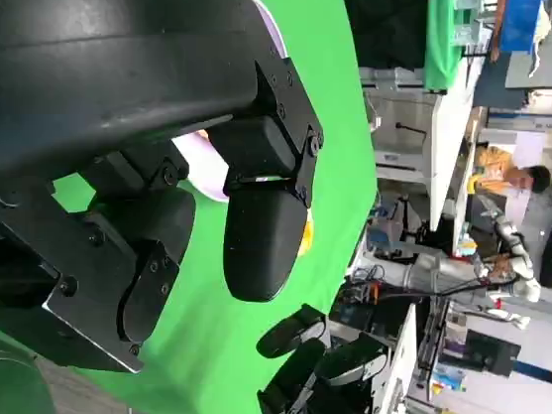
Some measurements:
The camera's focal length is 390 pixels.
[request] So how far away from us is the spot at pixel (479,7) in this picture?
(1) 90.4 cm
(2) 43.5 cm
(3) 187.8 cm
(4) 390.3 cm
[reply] 1
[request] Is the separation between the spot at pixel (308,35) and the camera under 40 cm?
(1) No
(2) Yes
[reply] 1
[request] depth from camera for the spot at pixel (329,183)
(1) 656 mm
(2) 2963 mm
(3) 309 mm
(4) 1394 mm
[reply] 1
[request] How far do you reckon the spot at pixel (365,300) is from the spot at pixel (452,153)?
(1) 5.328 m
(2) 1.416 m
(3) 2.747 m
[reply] 2
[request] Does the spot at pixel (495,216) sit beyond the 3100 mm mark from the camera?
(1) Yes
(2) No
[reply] 2
